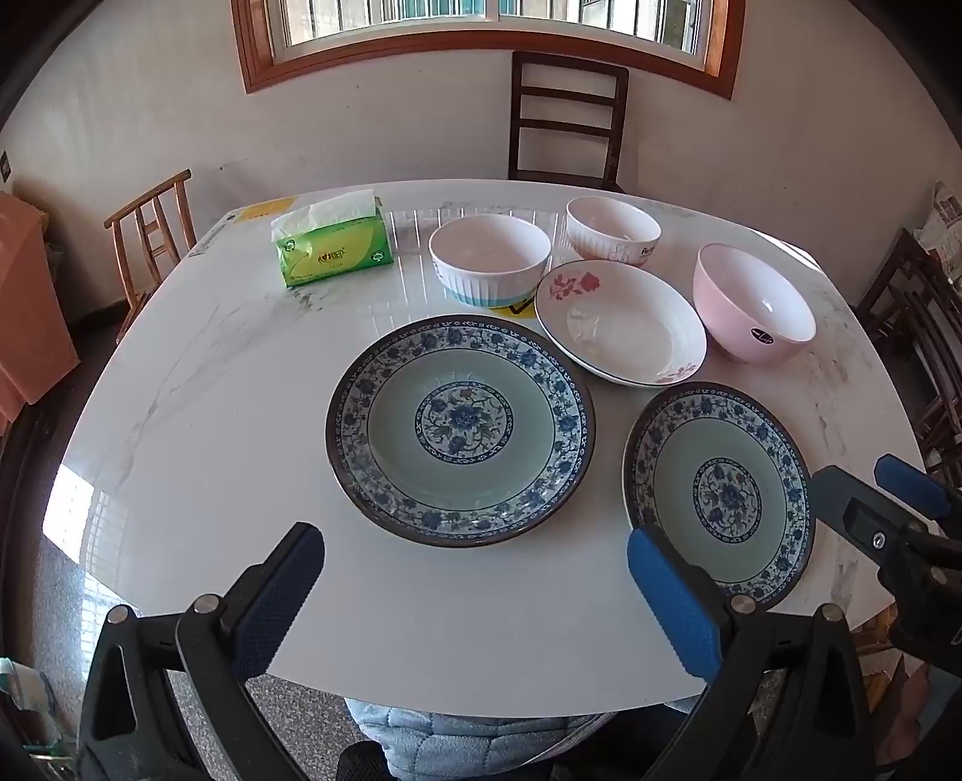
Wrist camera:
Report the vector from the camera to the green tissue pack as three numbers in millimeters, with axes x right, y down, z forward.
-159, -200, 356

